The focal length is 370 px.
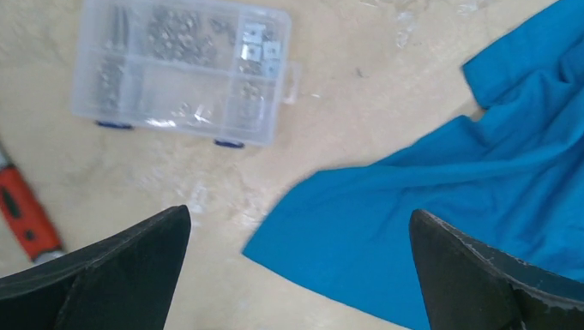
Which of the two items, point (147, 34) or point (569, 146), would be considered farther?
point (147, 34)

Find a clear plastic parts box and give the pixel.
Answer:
(182, 62)

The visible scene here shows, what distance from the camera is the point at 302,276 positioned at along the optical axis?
41.7cm

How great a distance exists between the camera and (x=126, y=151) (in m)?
0.42

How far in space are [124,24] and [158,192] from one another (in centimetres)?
18.3

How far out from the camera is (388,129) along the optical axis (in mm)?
403

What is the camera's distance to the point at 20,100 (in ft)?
1.38

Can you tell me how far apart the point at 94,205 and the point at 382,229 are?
320mm

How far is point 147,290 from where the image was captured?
114 mm

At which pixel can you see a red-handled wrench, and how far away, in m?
(9, 195), 0.412 m

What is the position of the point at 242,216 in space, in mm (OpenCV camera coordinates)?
(-54, 57, 418)

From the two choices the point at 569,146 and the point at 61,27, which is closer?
the point at 569,146

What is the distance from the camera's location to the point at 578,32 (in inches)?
15.07

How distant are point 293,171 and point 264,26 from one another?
0.523ft

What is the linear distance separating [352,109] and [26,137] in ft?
1.18

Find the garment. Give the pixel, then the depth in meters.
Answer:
(532,177), 0.396 meters

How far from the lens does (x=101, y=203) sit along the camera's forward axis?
42.4cm

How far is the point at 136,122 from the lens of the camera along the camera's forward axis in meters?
0.40

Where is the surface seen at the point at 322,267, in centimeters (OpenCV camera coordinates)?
(3.4, 11.4, 41.5)
